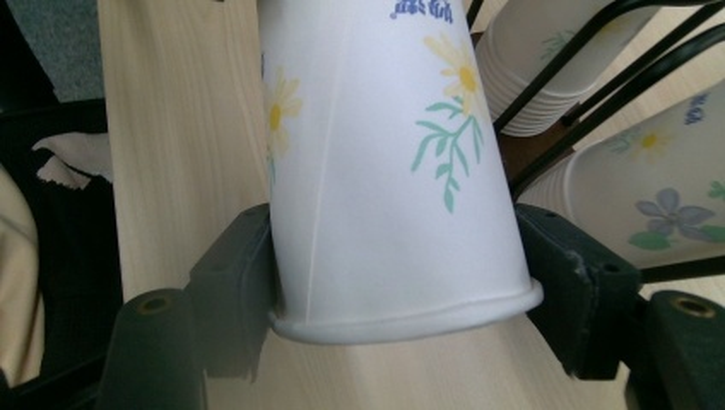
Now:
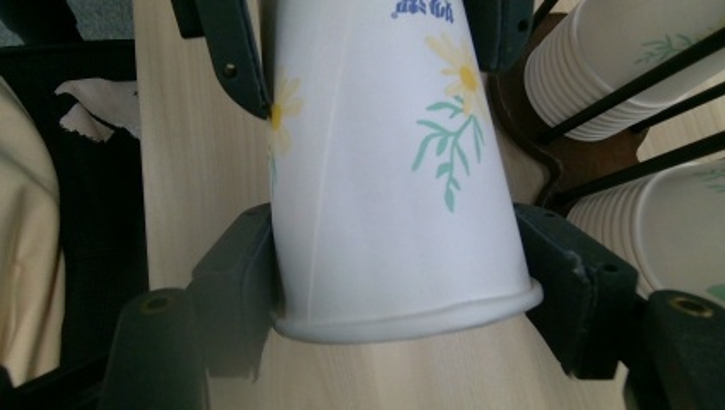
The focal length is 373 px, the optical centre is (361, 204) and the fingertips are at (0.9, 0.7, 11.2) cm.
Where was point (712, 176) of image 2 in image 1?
[614, 142]
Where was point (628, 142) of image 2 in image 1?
[562, 134]
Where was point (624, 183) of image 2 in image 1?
[555, 165]
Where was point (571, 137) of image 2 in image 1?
[507, 134]
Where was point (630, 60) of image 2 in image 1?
[537, 57]
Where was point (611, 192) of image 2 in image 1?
[544, 176]
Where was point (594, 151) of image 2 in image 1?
[532, 145]
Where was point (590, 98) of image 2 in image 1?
[514, 95]
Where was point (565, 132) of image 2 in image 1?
[500, 129]
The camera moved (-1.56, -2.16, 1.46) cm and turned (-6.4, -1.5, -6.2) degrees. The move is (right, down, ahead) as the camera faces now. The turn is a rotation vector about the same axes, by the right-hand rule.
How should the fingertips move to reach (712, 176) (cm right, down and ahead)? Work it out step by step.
In image 1: (614, 142)
Lens distortion: small
With the camera's turn undone = (614, 142) rotated by (6.4, 1.5, 6.2) degrees = (642, 126)
Parallax in x = 642 − 712 = -70 px
Pixels from centre = 642 − 361 = 281 px
Depth = (focal length × move right − pixels from centre × move ahead) / parallax = (373 × (-1.56) − 281 × 1.46) / (-70) = (-581.88 − 410.26) / (-70) = -992.14 / (-70) = 14.2 cm
Right of the camera = (x − centre x) × depth / focal length = (712 − 361) × 14.2 / 373 = 13.4 cm
Down from the camera = (y − centre y) × depth / focal length = (176 − 204) × 14.2 / 373 = -1.1 cm
Offset = (right, down, depth) − fingertips = (13.4, -1.1, 14.2) − (0.9, 0.7, 11.2) = (12.5, -1.8, 3.0) cm
Between the fingers? no
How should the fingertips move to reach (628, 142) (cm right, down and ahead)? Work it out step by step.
In image 1: (562, 134)
Lens distortion: small
With the camera's turn undone = (562, 134) rotated by (6.4, 1.5, 6.2) degrees = (589, 112)
Parallax in x = 589 − 628 = -39 px
Pixels from centre = 589 − 361 = 228 px
Depth = (focal length × move right − pixels from centre × move ahead) / parallax = (373 × (-1.56) − 228 × 1.46) / (-39) = (-581.88 − 332.88) / (-39) = -914.76 / (-39) = 23.5 cm
Right of the camera ≈ 17.0 cm
Down from the camera ≈ -4.0 cm
Offset = (right, down, depth) − fingertips = (17.0, -4.0, 23.5) − (0.9, 0.7, 11.2) = (16.1, -4.7, 12.3) cm
Between the fingers? no
